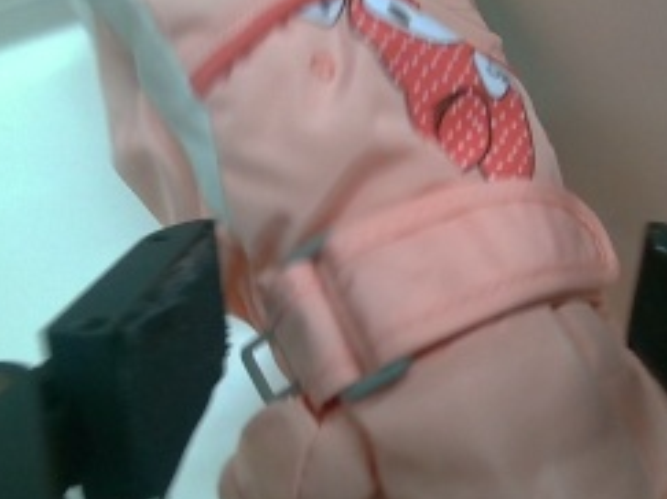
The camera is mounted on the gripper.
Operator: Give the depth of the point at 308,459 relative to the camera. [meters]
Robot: Roughly 0.086 meters.
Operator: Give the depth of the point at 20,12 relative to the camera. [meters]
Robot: Roughly 0.227 meters.
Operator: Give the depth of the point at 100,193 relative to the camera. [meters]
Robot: Roughly 0.209 meters.
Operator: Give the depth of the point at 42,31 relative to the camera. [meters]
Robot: Roughly 0.225 meters.
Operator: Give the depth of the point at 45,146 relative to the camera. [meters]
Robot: Roughly 0.214 meters.
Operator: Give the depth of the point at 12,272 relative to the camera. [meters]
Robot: Roughly 0.203 meters.
